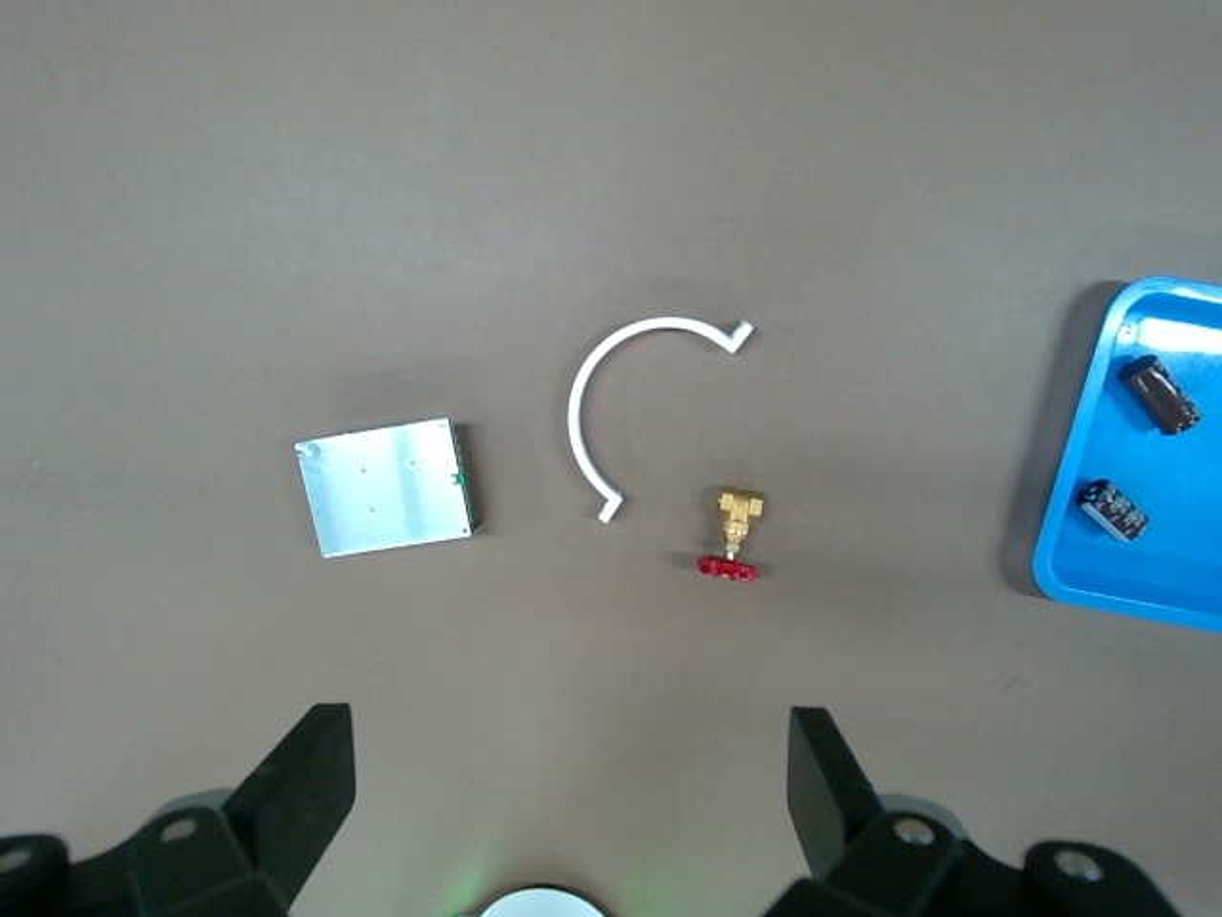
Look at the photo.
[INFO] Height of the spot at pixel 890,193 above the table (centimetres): 0.0
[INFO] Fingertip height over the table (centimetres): 46.6
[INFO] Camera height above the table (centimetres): 61.6
